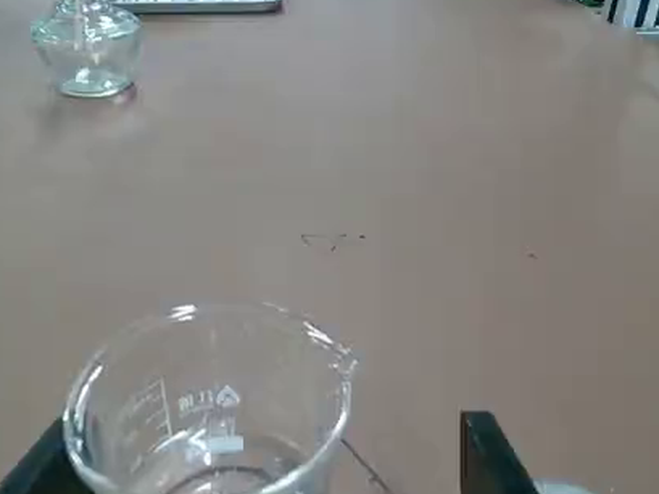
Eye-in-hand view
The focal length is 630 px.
[request] Tell me by how much pixel (245,29) is farther from the camera than pixel (240,203). Measure in cm.
[reply] It's 27.5 cm deeper.
[request] How far is pixel (245,29) from pixel (432,284) in cm?
[reply] Roughly 42.1 cm in a straight line.
[request] Please report the distance between the lens and pixel (210,362). Measure in cm.
[reply] The depth is 16.4 cm.
[request] Of pixel (410,488) and pixel (590,388), which is a longer way from the camera?
[reply] That's pixel (590,388).
[request] Estimate the camera's range to pixel (411,383). Measure in cm.
[reply] 23.3 cm.
[request] Tell me how far into the scene pixel (432,284) sits, measured from the camera. Measure in cm.
[reply] Maybe 28.2 cm.
